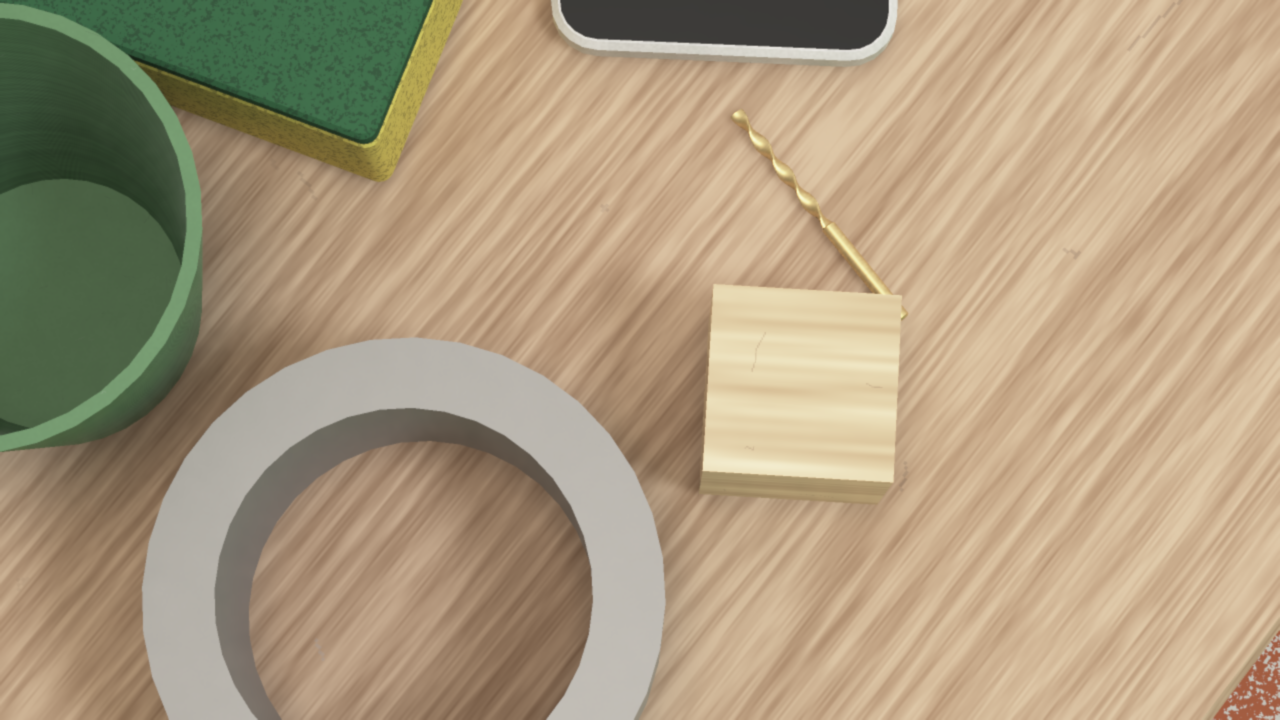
What's the depth to the block @ (800,394)? Answer in a sentence.
Answer: Relative to the camera, the block @ (800,394) sits at a depth of 55.7 cm.
Say the depth of the point at (805,50). Answer in a sentence.
Answer: From where the picture was taken, the point at (805,50) is about 60.1 cm away.
closer one? the point at (986,310) / the point at (102,400)
Answer in a sentence.
Answer: Of the point at (986,310) and the point at (102,400), the camera is closer to the point at (102,400).
Estimate how far the point at (986,310) lies from the block @ (800,394) in the physical scene. Answer in a sentence.
Answer: The actual distance between the block @ (800,394) and the point at (986,310) is close to 6.4 cm.
